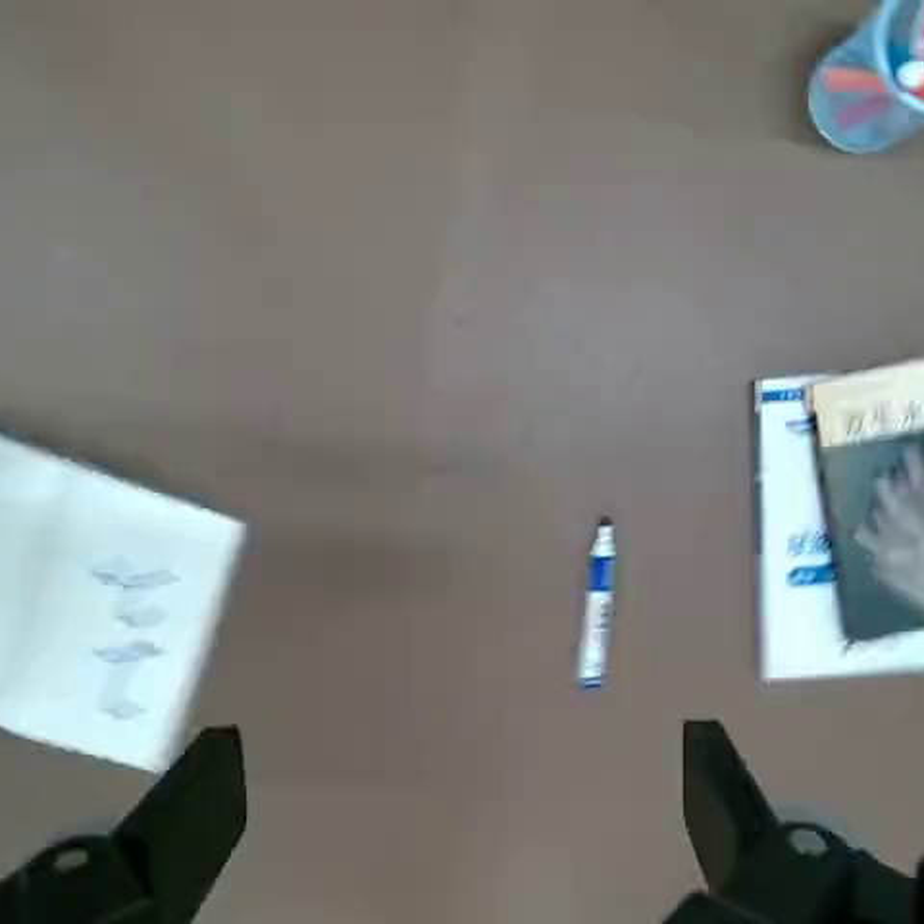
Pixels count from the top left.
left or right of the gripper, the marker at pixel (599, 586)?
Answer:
The answer is right.
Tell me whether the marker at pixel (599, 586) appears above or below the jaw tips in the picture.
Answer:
In the picture, the marker at pixel (599, 586) is above the jaw tips.
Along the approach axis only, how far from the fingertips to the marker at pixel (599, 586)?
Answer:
Looks like 422 millimeters.
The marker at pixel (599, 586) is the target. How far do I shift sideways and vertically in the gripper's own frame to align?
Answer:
Go 77 millimeters to the right and 89 millimeters down.
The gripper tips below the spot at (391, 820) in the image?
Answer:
No.
